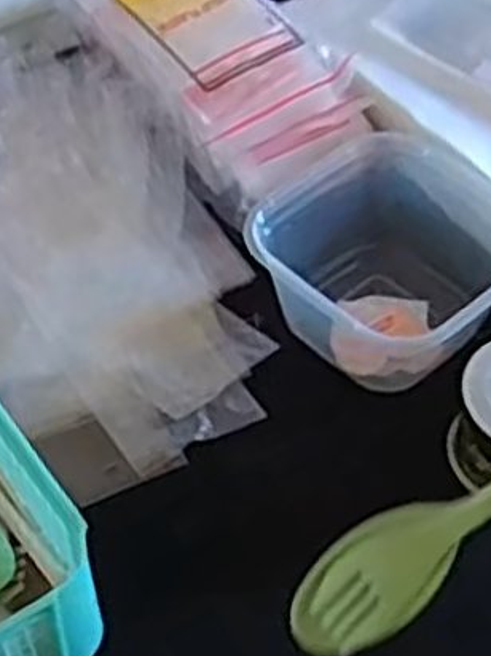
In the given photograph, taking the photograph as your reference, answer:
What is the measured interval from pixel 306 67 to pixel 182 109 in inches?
3.25

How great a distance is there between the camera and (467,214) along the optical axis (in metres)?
0.555

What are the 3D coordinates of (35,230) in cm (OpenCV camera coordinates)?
(-11.1, -5.1, 58.6)

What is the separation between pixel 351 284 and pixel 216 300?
0.074 m

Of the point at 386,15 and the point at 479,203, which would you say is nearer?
the point at 479,203

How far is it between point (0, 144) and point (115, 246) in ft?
0.284

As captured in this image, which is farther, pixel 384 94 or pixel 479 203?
pixel 384 94

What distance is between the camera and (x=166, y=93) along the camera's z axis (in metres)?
0.605

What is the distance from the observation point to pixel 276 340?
21.81 inches

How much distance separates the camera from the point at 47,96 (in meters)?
0.633

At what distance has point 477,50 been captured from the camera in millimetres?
660

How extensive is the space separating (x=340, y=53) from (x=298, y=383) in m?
0.215

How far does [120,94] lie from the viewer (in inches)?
25.15

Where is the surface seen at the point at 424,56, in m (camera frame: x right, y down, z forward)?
(0.105, -0.158, 0.655)

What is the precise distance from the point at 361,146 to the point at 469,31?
16.4 centimetres

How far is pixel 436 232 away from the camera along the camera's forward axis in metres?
0.567

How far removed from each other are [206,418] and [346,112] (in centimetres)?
21.3

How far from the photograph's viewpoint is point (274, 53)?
62.7 cm

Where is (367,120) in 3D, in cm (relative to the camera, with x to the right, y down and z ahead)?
(6.9, -11.7, 63.3)

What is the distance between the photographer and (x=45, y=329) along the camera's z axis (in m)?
0.550
